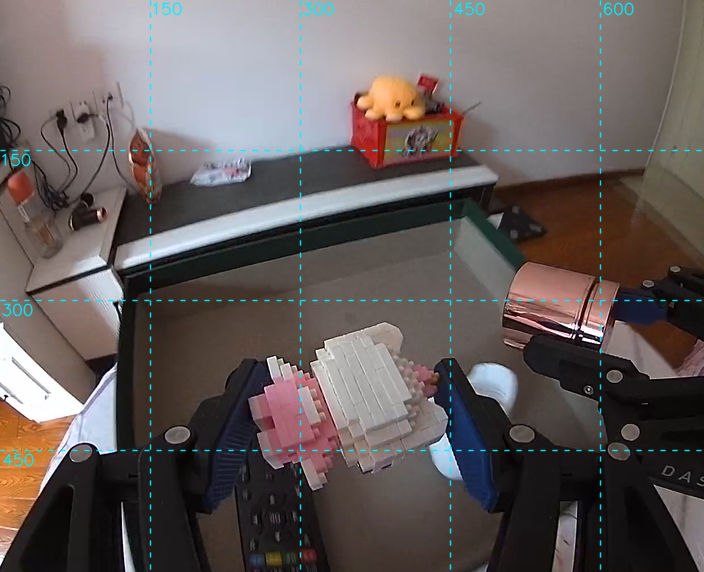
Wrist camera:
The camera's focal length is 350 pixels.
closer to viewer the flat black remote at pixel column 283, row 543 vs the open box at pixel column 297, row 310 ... the flat black remote
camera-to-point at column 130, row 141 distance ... 80.3 cm
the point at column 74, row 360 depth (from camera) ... 83.7 cm
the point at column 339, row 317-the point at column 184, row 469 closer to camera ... the point at column 184, row 469
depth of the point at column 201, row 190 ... 97.1 cm
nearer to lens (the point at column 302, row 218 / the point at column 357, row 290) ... the point at column 357, row 290
